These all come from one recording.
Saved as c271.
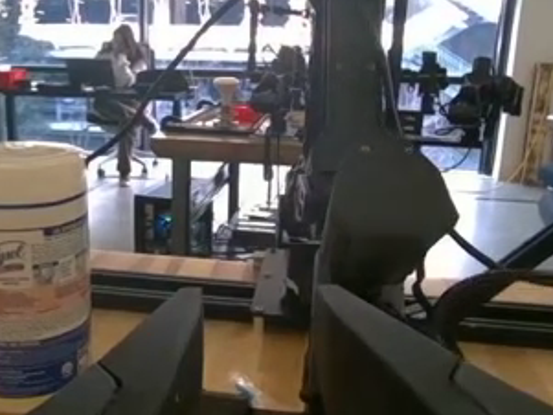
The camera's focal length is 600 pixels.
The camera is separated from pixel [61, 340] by 467 mm.
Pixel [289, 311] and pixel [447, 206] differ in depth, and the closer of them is pixel [447, 206].
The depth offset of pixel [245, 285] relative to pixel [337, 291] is 618 mm.
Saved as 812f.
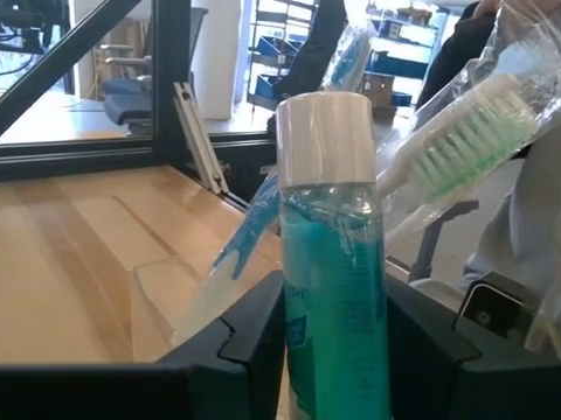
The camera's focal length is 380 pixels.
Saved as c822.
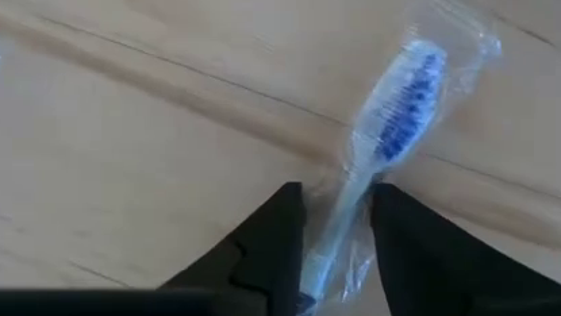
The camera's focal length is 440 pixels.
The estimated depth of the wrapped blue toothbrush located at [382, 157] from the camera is 98 mm.
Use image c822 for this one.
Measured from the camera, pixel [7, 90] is 102 mm away.
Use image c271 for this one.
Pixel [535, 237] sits 632 mm from the camera.
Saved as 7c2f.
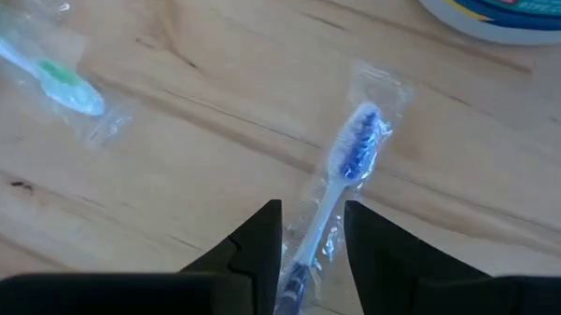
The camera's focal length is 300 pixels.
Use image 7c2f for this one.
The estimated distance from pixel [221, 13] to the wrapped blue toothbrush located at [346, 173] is 89 mm.
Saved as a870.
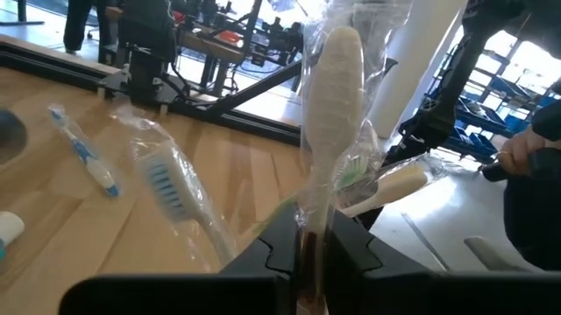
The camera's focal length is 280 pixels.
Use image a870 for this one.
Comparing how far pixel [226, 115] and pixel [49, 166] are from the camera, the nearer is pixel [49, 166].
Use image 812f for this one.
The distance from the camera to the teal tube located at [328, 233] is 81 mm.
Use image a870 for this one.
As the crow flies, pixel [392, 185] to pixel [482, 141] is 5240 mm.
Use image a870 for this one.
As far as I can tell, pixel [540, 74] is 4358 mm from the camera.
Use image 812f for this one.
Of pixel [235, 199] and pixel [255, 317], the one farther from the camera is pixel [235, 199].
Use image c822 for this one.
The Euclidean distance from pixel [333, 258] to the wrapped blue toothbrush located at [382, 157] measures 26 mm.
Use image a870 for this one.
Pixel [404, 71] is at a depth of 3839 mm.
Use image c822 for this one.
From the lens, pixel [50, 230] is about 103 mm away.
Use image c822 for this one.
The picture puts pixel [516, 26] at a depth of 96 mm.
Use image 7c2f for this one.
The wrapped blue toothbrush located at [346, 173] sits 121 mm from the camera.
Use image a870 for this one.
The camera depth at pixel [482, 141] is 4408 mm.
